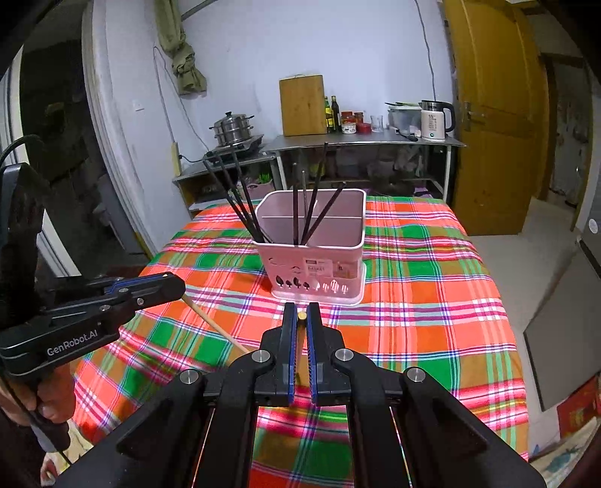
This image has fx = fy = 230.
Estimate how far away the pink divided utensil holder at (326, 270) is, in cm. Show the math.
Physical size ≈ 13.6 cm
Edges: (257, 247), (362, 247)
Size in pixels = 362 - 257 = 105 px
Distance from the camera = focal length × physical size / size in pixels = 230 × 13.6 / 105 = 29.8 cm
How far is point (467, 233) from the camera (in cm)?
138.5
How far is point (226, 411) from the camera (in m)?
0.051
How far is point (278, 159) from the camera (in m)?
1.234
